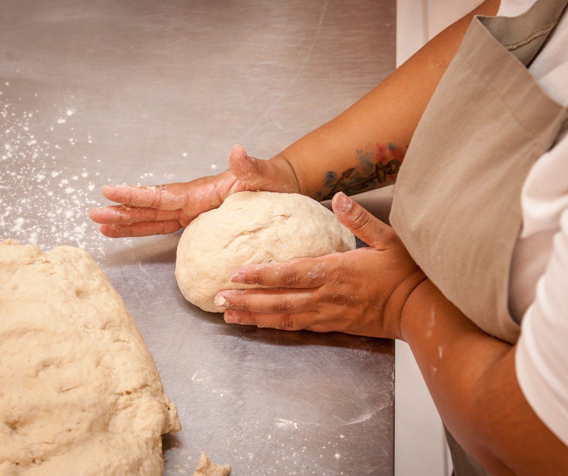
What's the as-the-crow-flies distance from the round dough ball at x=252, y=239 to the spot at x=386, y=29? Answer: 15.3 inches.
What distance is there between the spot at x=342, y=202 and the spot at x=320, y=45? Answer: 13.8 inches.
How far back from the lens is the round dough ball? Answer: 23.9 inches.
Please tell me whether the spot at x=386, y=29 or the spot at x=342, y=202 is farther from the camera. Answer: The spot at x=386, y=29.
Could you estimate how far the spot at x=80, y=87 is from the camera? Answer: 31.2 inches.
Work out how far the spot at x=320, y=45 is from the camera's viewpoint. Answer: 33.3 inches.
